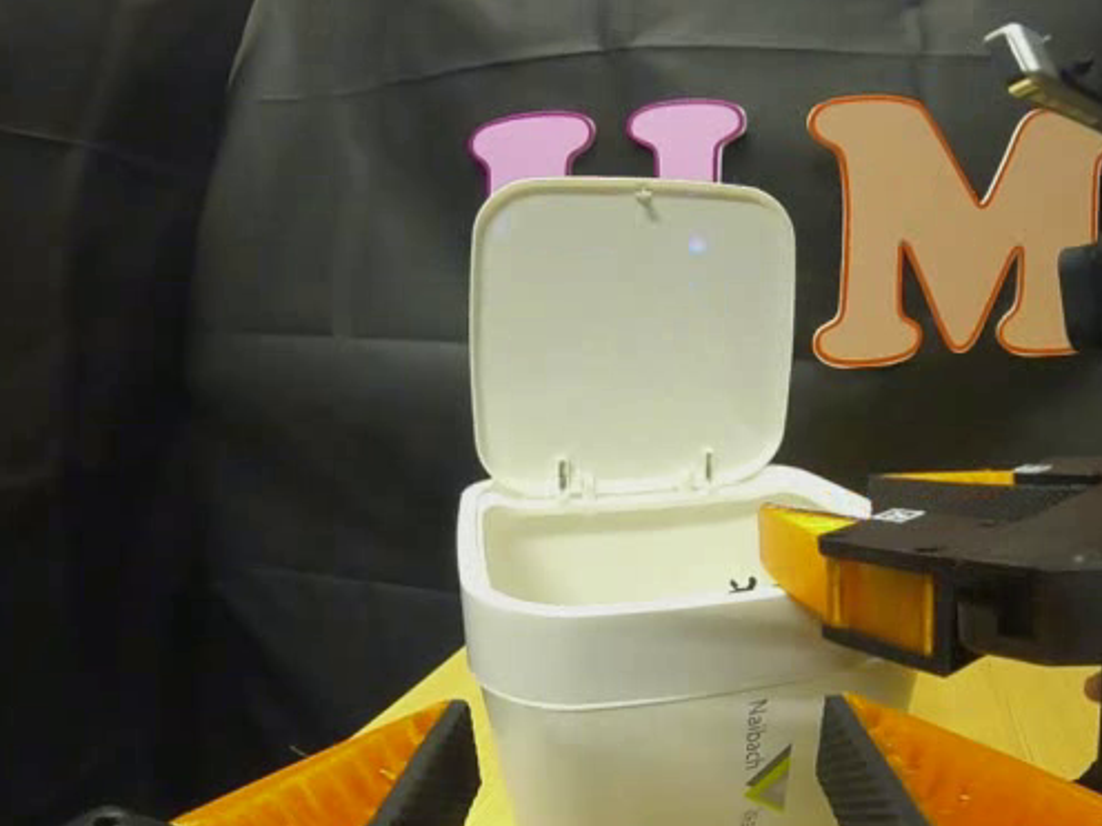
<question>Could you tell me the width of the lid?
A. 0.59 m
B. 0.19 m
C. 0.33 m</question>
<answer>B.</answer>
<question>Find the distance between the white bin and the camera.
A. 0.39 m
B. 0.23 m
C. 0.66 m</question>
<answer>B.</answer>
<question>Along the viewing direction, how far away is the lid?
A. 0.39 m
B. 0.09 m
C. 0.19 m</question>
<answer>A.</answer>
